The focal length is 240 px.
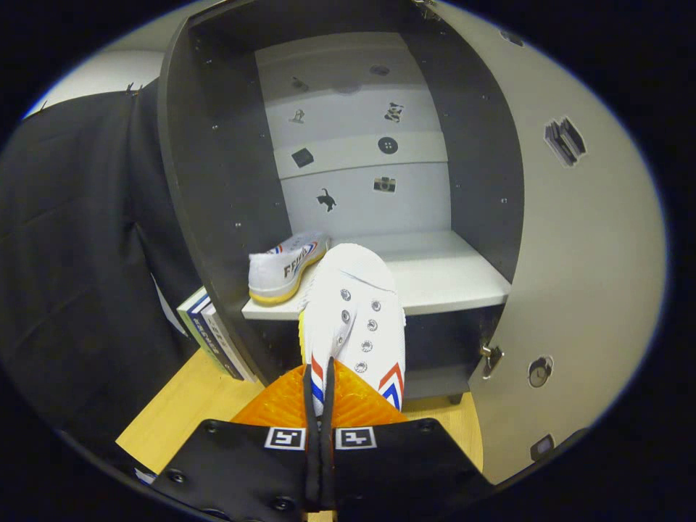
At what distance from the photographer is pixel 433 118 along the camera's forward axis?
1.239ft

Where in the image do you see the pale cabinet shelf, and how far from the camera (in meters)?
(432, 278), 0.306 meters

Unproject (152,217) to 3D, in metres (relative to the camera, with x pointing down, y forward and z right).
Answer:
(-0.204, 0.670, -0.738)

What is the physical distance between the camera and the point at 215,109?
224 millimetres

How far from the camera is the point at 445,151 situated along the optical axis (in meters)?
0.407

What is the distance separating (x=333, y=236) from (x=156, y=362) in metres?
0.862

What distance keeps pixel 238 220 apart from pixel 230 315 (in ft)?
0.483

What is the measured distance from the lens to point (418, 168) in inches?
17.00

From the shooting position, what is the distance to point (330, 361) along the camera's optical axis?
12.8 centimetres

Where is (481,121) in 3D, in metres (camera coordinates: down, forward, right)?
(-0.220, 0.231, 0.191)

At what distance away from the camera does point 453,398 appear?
0.377 m

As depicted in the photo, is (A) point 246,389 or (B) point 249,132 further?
(A) point 246,389

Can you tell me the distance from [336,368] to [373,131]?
0.465 m

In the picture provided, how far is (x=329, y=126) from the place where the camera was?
406mm

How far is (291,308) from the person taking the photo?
0.921 feet

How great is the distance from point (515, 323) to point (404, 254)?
22.4cm

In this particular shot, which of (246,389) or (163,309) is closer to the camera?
(246,389)

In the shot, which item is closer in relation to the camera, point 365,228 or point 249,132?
point 249,132
